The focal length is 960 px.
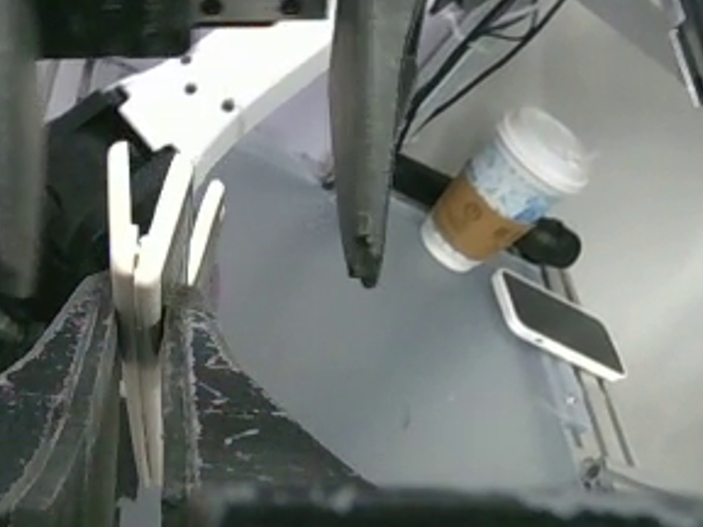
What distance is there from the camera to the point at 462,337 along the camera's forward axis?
840 mm

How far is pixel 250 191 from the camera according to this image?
794mm

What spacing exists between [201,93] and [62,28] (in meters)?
0.276

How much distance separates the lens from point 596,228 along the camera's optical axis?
107.0 centimetres

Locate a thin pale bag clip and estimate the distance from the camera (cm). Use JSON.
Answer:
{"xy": [137, 296], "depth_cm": 13.3}

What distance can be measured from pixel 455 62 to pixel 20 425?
0.727 meters

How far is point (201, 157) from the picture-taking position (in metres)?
0.487

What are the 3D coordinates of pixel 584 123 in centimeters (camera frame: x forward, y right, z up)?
(97.8, 22.4, 13.9)

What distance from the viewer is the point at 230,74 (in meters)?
0.501

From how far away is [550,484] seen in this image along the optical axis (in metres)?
0.781

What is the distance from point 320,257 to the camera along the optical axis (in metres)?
0.792

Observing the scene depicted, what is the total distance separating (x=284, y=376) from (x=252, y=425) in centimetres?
58.5

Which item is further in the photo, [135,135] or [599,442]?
[599,442]

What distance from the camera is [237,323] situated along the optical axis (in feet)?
2.221

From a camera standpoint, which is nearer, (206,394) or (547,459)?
(206,394)

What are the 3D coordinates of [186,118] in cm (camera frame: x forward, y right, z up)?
(49.0, -8.6, 7.6)

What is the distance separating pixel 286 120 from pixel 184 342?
2.465ft

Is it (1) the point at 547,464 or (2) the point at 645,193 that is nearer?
(1) the point at 547,464
